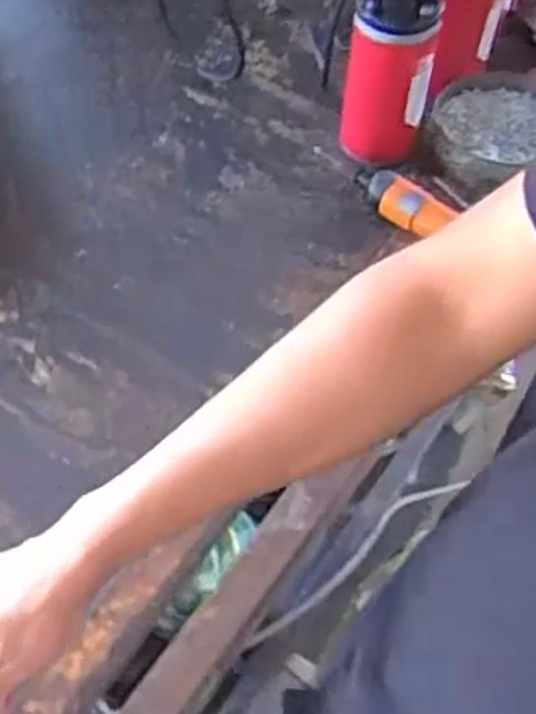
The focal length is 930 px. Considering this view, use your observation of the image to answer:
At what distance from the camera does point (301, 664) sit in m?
1.40

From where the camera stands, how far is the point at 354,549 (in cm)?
144.5

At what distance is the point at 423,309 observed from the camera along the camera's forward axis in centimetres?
48.5

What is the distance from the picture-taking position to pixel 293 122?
1036 millimetres

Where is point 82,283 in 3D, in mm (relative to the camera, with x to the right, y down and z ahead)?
(-182, -72, 885)

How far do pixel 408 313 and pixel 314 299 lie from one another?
402mm

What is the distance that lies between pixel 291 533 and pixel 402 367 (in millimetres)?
290

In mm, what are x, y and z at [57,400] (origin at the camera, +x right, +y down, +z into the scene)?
(-188, 38, 814)

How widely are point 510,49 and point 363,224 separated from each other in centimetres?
31.7

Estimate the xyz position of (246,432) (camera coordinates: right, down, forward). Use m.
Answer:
(-0.013, 0.040, 0.511)

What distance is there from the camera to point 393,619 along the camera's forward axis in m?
0.50

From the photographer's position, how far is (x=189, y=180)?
977mm

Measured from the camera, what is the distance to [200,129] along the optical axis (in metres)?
1.03

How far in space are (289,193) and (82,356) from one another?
0.974 ft

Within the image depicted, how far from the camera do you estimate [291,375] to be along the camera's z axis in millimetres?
503

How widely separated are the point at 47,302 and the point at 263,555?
12.63 inches

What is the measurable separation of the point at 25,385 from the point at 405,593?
0.44m

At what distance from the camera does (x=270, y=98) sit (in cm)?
105.7
